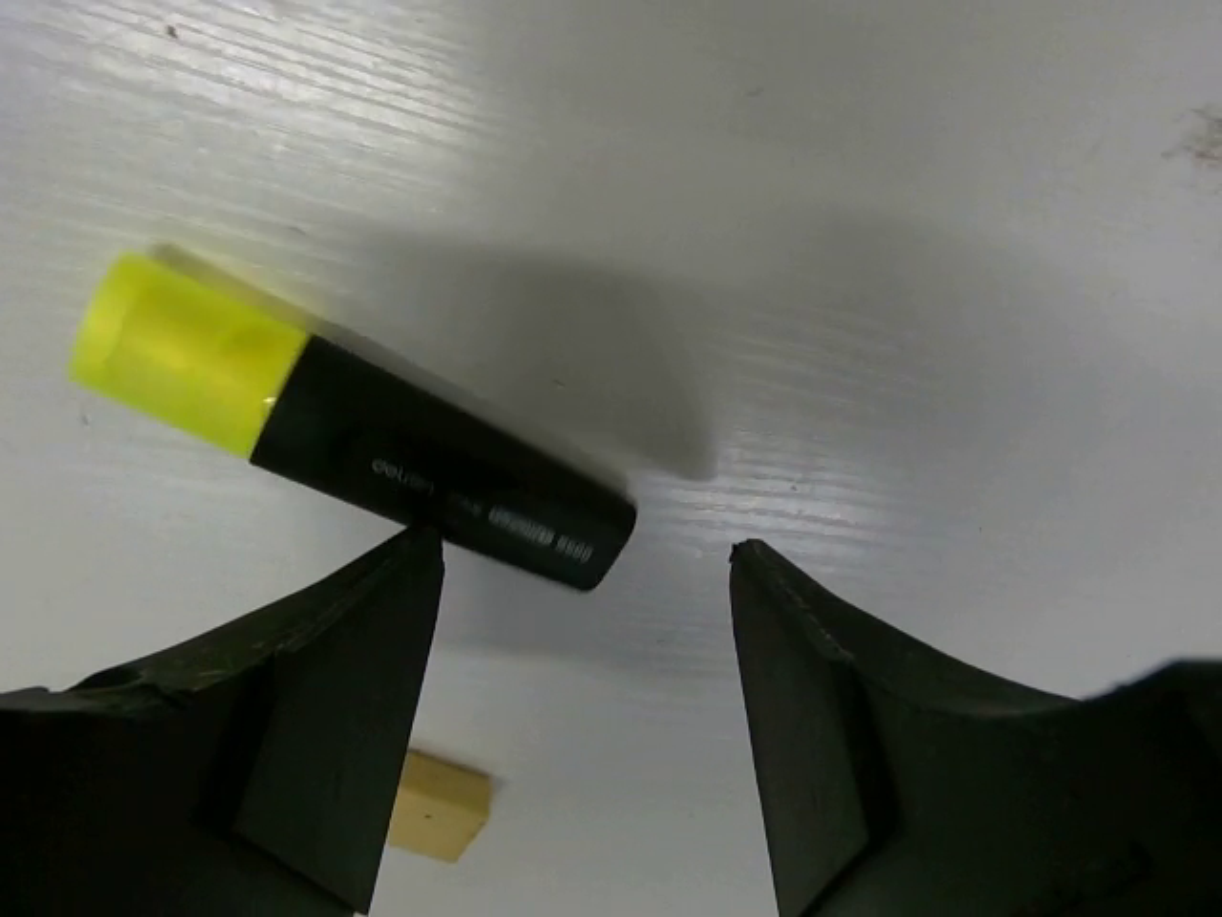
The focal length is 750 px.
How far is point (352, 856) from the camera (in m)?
0.102
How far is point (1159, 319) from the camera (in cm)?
15.5
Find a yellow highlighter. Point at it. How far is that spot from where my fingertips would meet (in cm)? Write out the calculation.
Where the fingertips would meet: pixel (580, 549), depth ≈ 14.9 cm
Yellow highlighter: pixel (176, 348), depth ≈ 12.5 cm
Ahead = object depth - fingertip depth = 12.5 - 14.9 = -2.4 cm
Right of the fingertips ≈ -6.7 cm
Down from the fingertips ≈ -3.6 cm
Straight-line distance = √(ahead² + right² + down²) = √((-2.4)² + (-6.7)² + (-3.6)²) = 8.0 cm
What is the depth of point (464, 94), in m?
0.125
